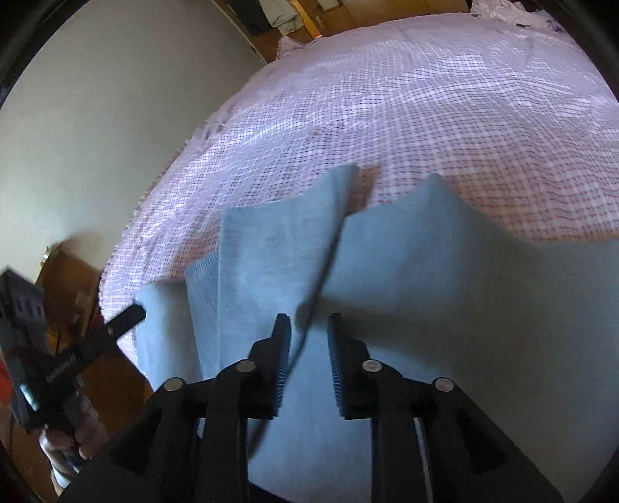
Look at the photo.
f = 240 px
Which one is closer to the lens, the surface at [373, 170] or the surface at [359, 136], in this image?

surface at [373, 170]

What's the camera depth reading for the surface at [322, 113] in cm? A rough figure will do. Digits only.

28

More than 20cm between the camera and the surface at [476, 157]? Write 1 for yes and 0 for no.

0

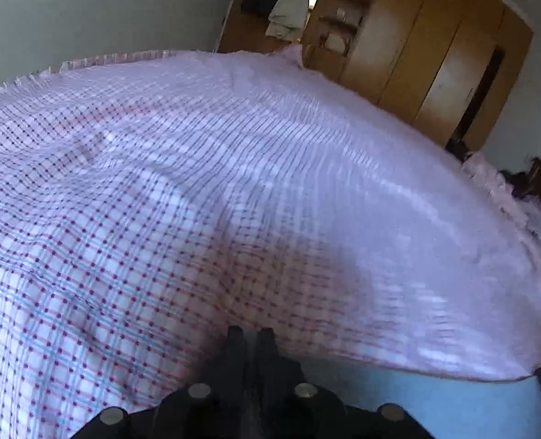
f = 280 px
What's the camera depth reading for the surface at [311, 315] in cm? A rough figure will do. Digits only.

13

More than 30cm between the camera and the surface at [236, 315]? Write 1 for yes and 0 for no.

0

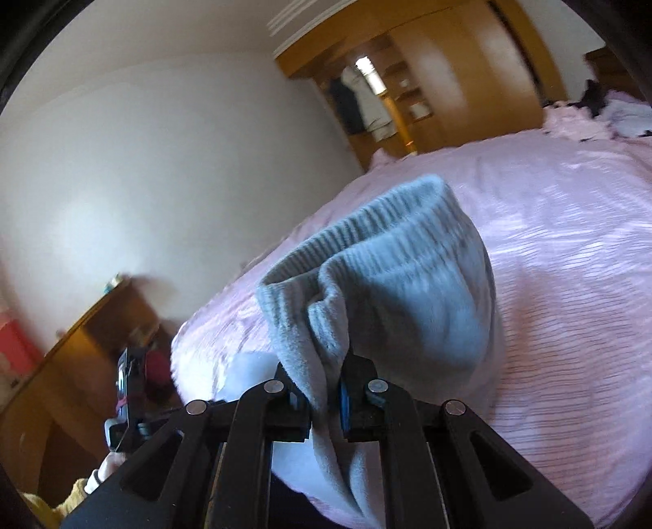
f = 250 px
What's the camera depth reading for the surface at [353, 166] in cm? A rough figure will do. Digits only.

334

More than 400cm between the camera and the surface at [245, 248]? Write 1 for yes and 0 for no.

0

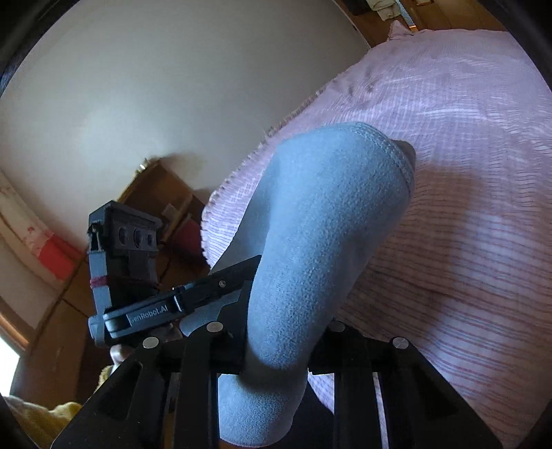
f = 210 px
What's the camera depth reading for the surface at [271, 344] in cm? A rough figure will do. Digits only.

7

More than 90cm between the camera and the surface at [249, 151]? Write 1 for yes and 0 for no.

1

